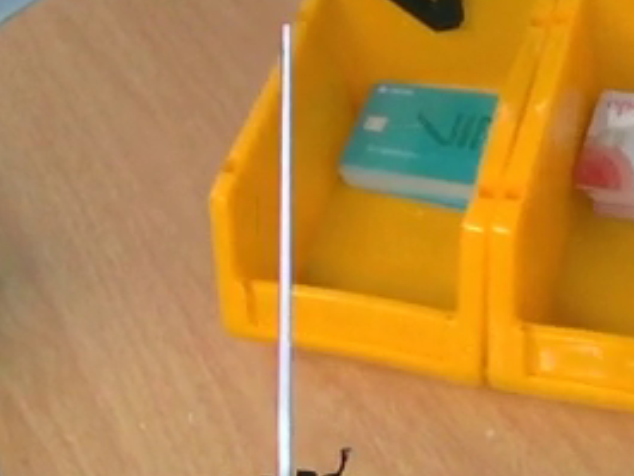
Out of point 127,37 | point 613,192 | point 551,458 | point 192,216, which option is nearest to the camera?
point 551,458

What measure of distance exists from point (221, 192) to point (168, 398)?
112mm

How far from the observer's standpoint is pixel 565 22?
0.385 m

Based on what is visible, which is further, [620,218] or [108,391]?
[108,391]

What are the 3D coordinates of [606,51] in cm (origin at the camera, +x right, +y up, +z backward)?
(12.7, 8.2, -41.3)

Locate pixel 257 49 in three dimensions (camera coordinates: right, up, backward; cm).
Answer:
(-3.6, 11.3, -55.8)

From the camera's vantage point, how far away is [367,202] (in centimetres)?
46.1

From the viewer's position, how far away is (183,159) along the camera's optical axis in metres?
0.527

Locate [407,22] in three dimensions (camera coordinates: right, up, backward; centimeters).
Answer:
(4.3, 10.2, -44.3)

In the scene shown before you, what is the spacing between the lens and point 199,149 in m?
0.527

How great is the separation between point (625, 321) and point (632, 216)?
4.8 centimetres

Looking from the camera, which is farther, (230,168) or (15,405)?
(15,405)

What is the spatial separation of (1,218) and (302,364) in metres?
0.226

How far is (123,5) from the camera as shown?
62.5cm

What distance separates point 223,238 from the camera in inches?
15.63

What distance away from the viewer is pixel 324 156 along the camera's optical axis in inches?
17.90

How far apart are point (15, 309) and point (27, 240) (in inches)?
1.79

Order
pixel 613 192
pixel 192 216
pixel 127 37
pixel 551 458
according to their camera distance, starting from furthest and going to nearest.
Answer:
pixel 127 37, pixel 192 216, pixel 613 192, pixel 551 458

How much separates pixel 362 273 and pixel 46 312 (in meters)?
0.176

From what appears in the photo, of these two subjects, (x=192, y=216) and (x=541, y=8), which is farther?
(x=192, y=216)

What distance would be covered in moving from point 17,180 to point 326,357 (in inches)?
9.61

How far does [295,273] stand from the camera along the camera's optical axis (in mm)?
448

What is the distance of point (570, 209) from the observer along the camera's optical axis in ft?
1.347
